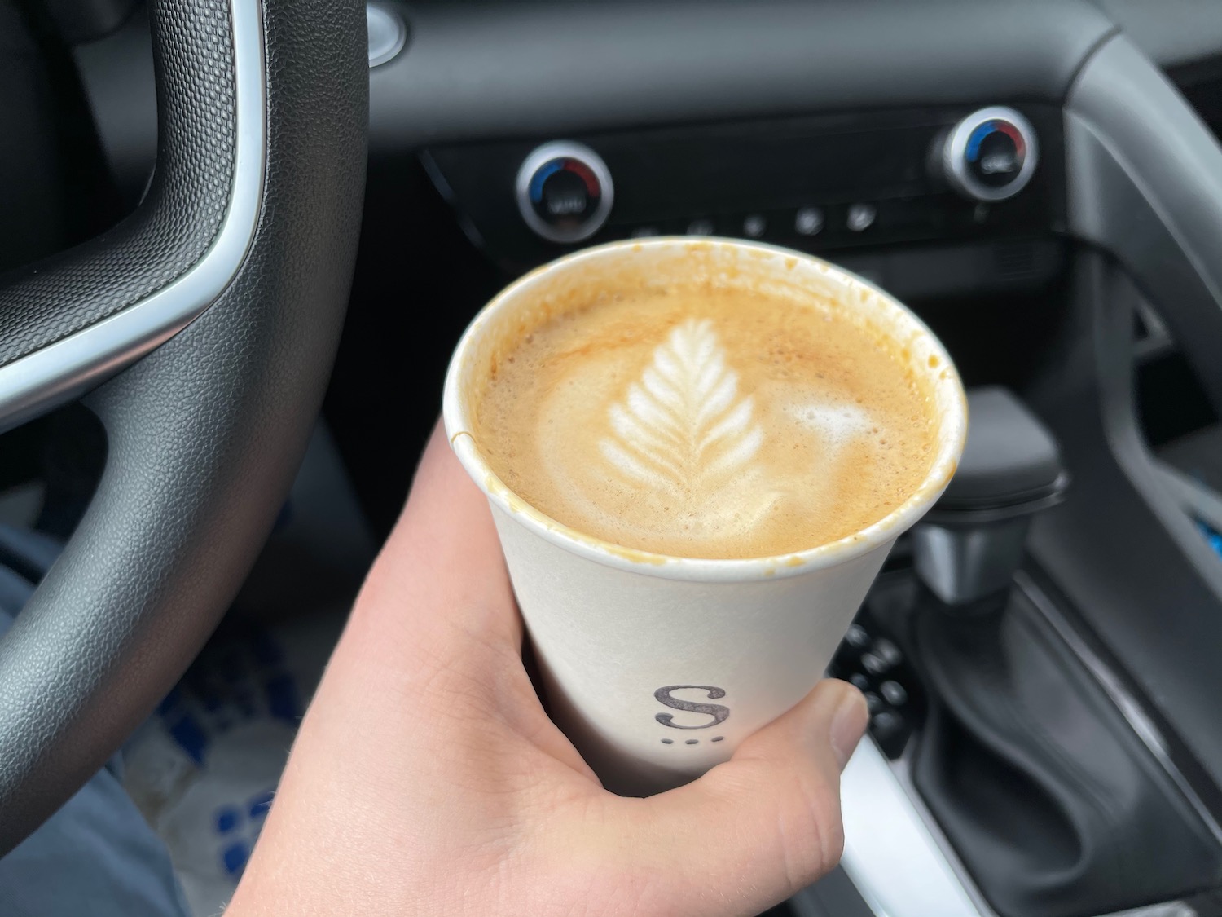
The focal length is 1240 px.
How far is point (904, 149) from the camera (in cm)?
31.5
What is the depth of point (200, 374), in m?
0.214
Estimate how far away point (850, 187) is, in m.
0.318
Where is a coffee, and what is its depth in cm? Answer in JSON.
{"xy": [705, 415], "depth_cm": 24.1}
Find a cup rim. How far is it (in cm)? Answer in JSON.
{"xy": [679, 562], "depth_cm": 19.3}
